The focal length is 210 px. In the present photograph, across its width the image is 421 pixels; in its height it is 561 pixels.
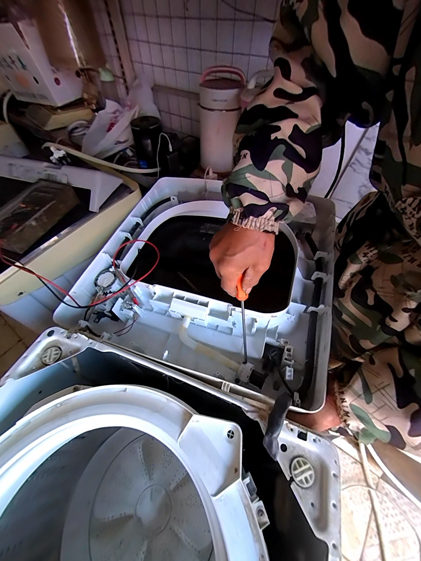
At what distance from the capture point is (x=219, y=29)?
30.06 inches

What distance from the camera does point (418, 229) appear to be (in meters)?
0.201

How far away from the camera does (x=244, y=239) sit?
0.281m

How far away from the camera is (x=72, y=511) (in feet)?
2.127

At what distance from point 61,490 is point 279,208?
2.785ft

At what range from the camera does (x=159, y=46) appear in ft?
3.444

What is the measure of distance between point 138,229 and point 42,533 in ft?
2.595

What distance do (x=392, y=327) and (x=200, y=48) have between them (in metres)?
1.177

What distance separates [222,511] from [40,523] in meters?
0.521

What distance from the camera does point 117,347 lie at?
0.404m

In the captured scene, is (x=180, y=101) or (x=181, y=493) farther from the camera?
(x=180, y=101)

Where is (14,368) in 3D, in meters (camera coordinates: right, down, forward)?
(-0.352, 0.158, 0.384)

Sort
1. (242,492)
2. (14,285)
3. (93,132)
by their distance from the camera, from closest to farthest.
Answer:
(242,492), (14,285), (93,132)

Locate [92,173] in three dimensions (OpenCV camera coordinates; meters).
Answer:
(-0.335, -0.303, 0.609)

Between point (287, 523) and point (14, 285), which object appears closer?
point (287, 523)

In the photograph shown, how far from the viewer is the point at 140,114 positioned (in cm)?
98.6

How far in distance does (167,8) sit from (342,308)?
4.247 feet

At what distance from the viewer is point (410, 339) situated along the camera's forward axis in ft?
0.968

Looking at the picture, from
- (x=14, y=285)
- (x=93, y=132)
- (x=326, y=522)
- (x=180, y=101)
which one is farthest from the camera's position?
(x=93, y=132)

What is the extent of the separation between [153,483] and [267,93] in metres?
0.989

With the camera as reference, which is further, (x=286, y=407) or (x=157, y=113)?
(x=157, y=113)

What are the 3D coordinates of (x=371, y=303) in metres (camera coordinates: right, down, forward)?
(0.253, 0.037, 0.336)

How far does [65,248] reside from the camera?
0.575 metres
